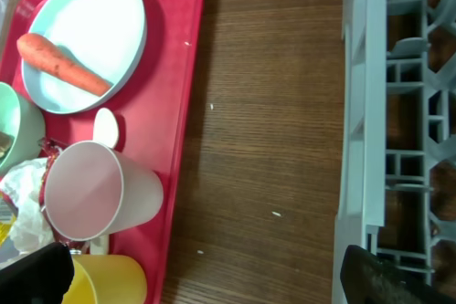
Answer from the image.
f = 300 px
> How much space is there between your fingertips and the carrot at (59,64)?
approx. 12.8 inches
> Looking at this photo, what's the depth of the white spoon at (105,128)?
approx. 12.8 inches
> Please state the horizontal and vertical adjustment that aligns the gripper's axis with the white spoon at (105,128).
left 4.3 inches, down 1.7 inches
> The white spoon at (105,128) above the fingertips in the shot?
yes
